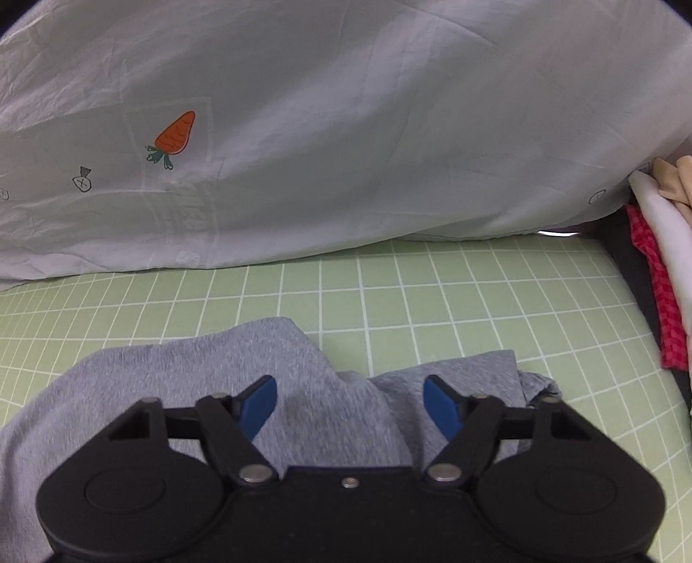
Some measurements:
How distant is pixel (583, 205) from pixel (283, 175)?
a. 32 cm
b. 20 cm
Answer: a
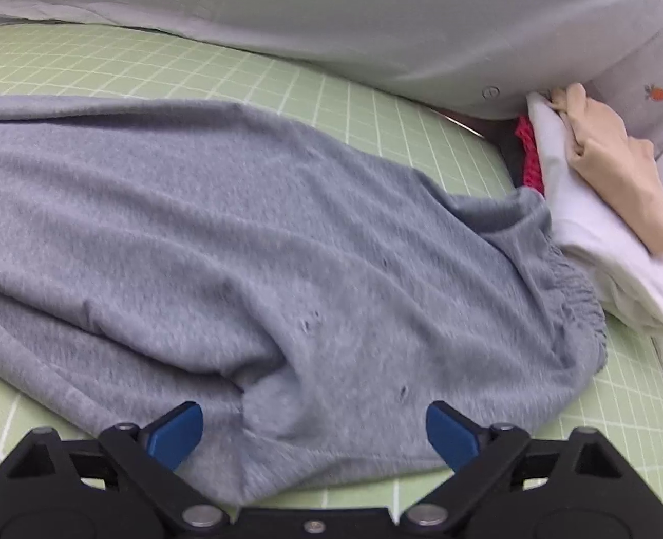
How distant is pixel (352, 412) from pixel (10, 331)?
a. 30 cm
b. 10 cm
c. 17 cm
Answer: c
